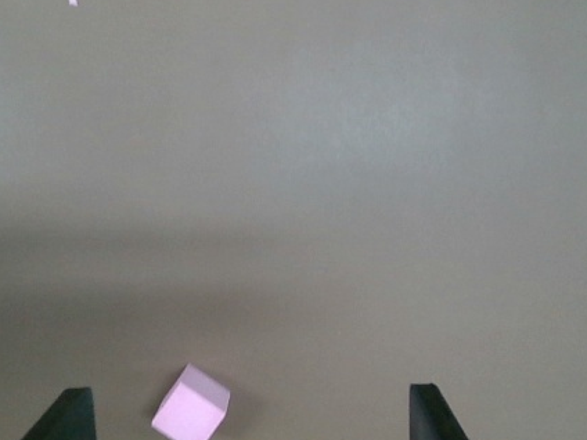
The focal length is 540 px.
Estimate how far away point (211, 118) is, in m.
0.63
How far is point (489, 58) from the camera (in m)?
0.63
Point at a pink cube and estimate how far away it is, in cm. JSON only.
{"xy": [191, 413], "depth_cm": 59.9}
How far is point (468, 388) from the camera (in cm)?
65.5
